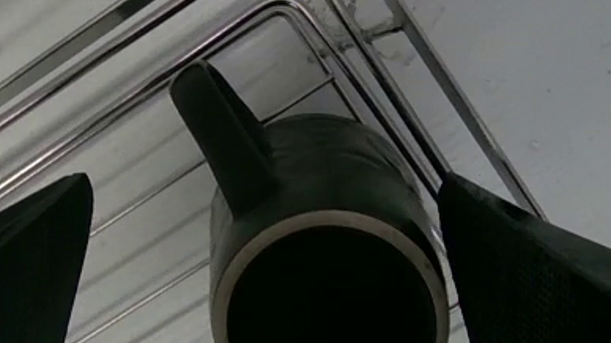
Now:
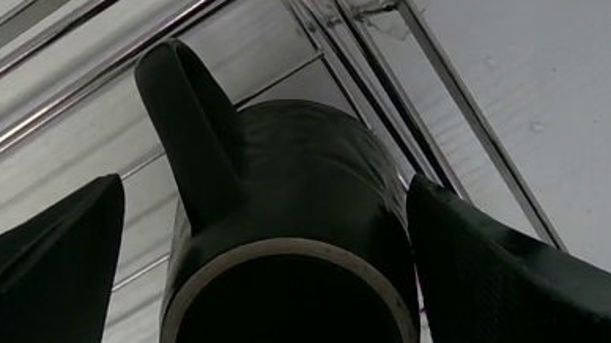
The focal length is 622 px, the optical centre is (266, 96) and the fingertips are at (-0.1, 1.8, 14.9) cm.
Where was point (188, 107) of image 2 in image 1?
[222, 114]
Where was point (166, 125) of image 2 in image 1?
[202, 129]
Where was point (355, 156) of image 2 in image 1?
[374, 154]
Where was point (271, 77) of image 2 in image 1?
[287, 100]
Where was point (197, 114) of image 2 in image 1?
[231, 118]
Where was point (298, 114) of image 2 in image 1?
[317, 123]
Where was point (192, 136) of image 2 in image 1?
[227, 137]
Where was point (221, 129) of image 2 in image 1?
[252, 132]
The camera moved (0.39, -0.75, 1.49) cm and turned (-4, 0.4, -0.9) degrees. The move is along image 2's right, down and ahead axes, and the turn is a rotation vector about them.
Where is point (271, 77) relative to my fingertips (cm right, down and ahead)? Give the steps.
In image 1: (287, 100)
Lens distortion: small
Without the rotation = (287, 100) rotated by (4, -0.4, 0.9) degrees = (283, 57)
Shift in y = 57 - 77 = -20 px
Pixels from centre = 57 - 96 = -39 px
Depth = (focal length * move down - pixels from centre * move ahead) / shift = (622 * (-0.75) - (-39) * 1.49) / (-20) = (-466.5 - (-58.11)) / (-20) = -408.39 / (-20) = 20.4 cm
Right of the camera = (x - centre x) * depth / focal length = (271 - 266) * 20.4 / 622 = 0.2 cm
Down from the camera = (y - centre y) * depth / focal length = (77 - 96) * 20.4 / 622 = -0.6 cm
From the fingertips = (right, down, depth) - fingertips = (0.2, -0.6, 20.4) - (-0.1, 1.8, 14.9) = (0.3, -2.4, 5.5) cm
If I closed now, would that point be between the fingertips? no
